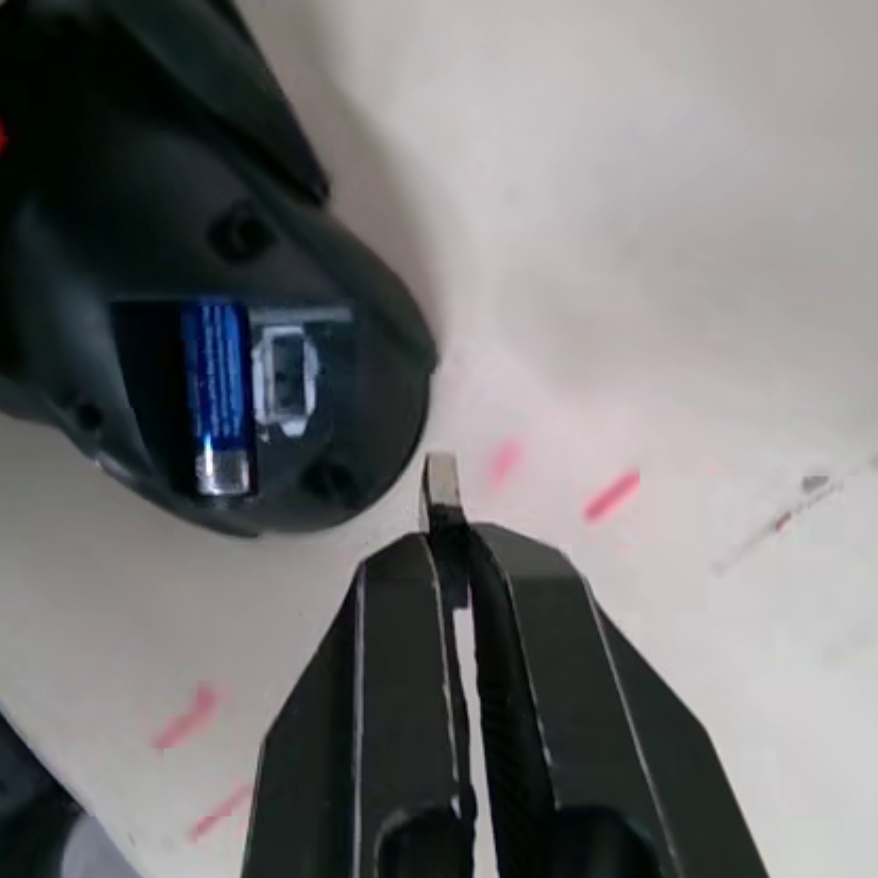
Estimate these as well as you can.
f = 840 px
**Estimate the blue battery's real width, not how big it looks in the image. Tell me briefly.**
Maybe 1.0 centimeters.

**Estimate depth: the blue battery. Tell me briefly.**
The blue battery sits about 13.0 centimeters away.

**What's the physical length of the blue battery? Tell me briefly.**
Somewhere around 3.2 centimeters.

